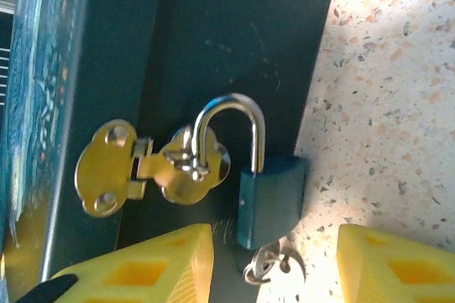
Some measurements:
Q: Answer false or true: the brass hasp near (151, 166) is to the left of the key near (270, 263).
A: true
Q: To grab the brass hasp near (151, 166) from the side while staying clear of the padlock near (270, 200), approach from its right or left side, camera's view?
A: left
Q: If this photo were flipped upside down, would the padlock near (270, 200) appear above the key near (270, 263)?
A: no
